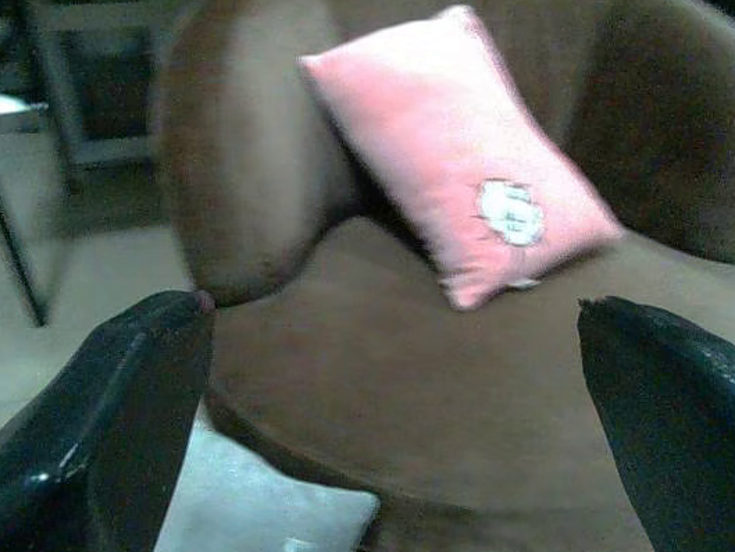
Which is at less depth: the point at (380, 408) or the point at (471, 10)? The point at (380, 408).
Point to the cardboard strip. I can't tell, because I don't see any cardboard strip.
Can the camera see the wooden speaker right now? No.
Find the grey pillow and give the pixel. (252, 538)
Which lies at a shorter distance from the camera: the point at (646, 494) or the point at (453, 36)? The point at (646, 494).
